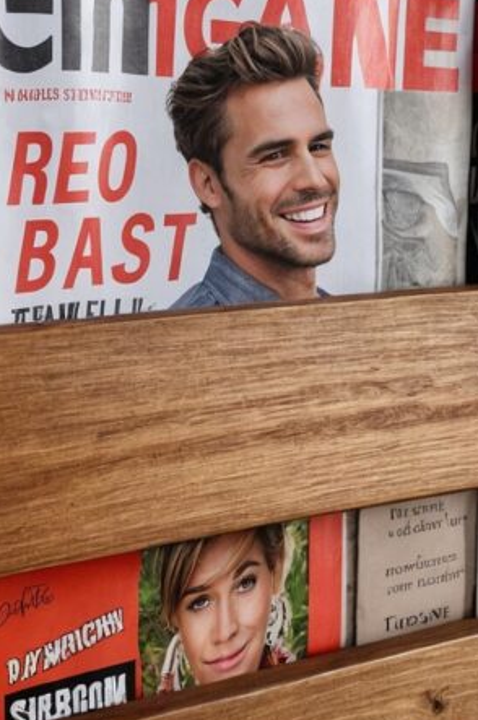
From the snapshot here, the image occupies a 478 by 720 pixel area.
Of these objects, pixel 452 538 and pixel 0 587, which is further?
pixel 452 538

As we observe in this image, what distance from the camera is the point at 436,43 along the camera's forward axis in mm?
618

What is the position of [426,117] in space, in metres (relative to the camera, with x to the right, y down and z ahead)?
(0.09, -0.11, 0.62)

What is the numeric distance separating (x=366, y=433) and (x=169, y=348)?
0.11 metres

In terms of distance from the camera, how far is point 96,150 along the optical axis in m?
0.52

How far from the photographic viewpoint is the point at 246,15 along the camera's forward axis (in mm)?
553

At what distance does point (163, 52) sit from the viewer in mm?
534

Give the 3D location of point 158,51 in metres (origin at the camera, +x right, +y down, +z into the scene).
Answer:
(-0.03, -0.13, 0.53)

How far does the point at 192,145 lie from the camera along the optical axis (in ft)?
1.81

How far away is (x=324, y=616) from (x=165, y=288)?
169 mm

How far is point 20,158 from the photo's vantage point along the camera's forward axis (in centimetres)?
50

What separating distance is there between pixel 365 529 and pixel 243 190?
0.17 m

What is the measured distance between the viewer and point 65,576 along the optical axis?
1.75 feet

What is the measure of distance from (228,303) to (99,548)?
123 millimetres

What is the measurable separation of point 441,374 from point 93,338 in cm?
17

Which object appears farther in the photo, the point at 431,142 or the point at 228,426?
the point at 431,142

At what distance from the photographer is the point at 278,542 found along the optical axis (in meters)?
0.59

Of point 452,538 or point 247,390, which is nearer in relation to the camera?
point 247,390

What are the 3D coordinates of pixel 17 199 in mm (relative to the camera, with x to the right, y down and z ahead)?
(-84, -61, 498)

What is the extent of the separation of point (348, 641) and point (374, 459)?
98 mm

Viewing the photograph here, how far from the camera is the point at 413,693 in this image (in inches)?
24.0
